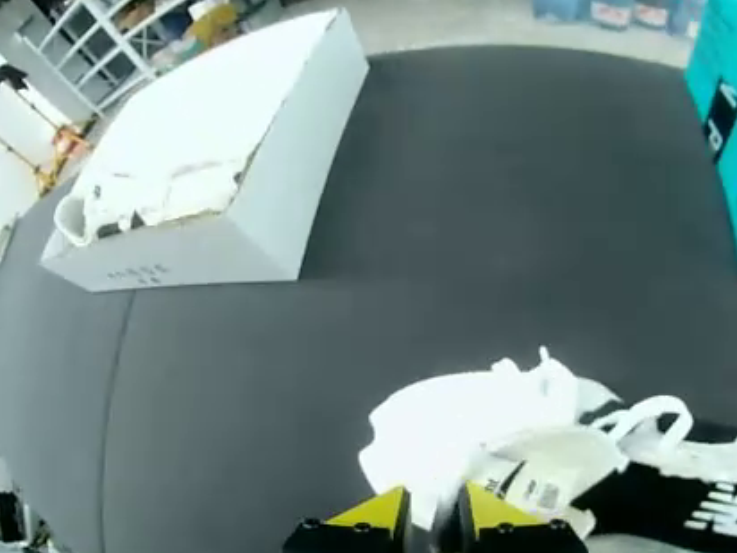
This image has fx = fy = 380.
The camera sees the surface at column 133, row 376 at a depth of 13.4 in.
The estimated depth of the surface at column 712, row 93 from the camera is 8.6 in.
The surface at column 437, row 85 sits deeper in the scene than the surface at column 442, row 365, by 5.0 in.
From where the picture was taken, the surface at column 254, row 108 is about 10.8 in away.
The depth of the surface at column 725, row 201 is 8.5 in.
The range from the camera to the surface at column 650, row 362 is 7.6 in.
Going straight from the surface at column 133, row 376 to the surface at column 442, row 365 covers 12.8 in.
